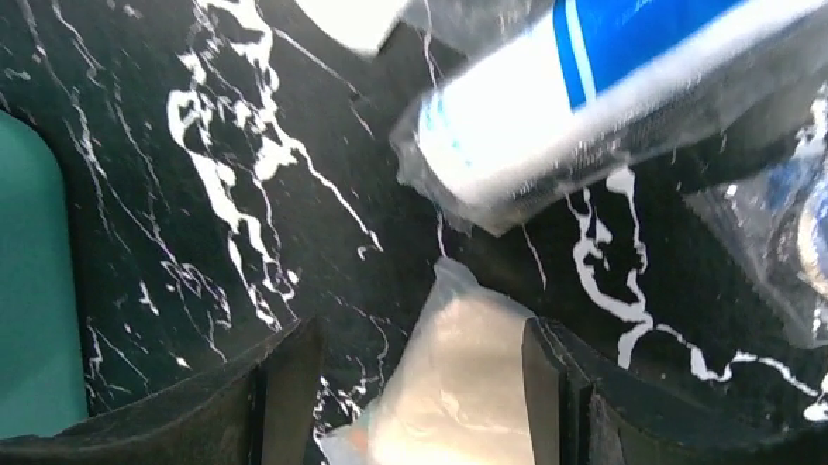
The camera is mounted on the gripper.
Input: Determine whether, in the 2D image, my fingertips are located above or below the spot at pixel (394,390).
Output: above
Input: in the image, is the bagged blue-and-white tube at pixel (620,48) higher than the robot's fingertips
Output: yes
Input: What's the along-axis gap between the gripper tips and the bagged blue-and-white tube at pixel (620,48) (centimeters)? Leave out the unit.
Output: 1.0
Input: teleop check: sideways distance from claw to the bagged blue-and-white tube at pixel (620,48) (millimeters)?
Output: right 39
